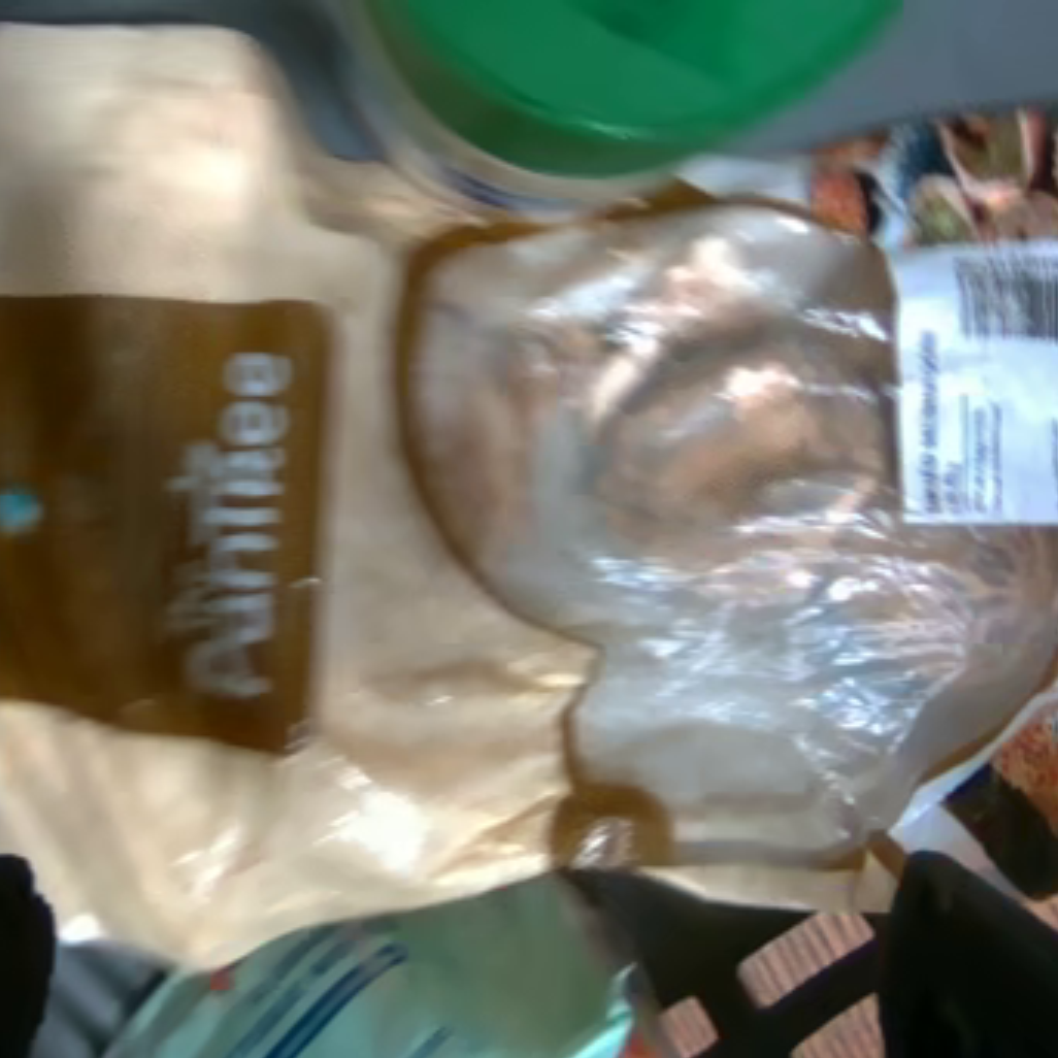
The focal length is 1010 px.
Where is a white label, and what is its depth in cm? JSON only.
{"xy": [997, 304], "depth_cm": 17.2}
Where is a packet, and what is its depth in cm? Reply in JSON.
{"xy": [273, 691], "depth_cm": 15.7}
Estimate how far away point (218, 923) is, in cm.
16.9
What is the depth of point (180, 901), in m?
0.169
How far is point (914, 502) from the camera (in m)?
0.172
